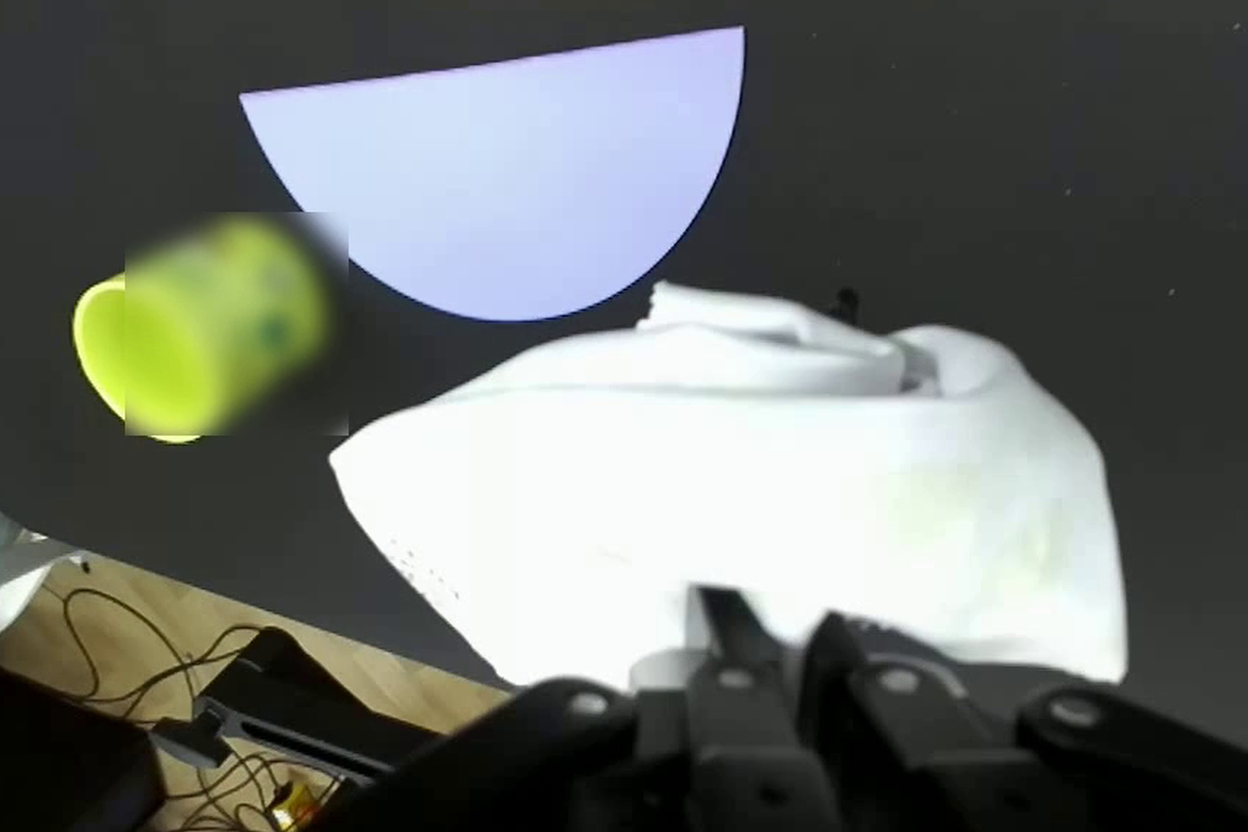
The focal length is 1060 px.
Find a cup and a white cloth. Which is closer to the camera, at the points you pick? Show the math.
Cup: pixel (204, 323), depth: about 51.2 cm
White cloth: pixel (701, 449), depth: about 16.2 cm
Comparison: 16.2 < 51.2
Answer: white cloth
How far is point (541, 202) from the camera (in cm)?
50.2
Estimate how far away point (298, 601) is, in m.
0.738
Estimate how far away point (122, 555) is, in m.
0.792
